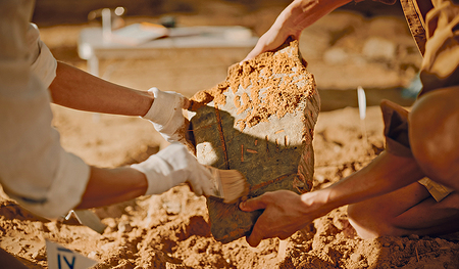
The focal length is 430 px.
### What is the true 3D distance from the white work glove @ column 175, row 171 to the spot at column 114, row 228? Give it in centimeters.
That's roughly 47.5 centimeters.

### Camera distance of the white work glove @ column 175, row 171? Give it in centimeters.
It's roughly 83.9 centimeters from the lens.

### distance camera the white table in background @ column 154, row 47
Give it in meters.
It's about 2.307 meters away.

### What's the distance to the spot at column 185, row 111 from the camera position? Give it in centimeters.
Around 115.6 centimeters.

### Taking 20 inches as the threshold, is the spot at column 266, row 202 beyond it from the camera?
Yes

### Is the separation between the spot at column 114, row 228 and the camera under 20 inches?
No

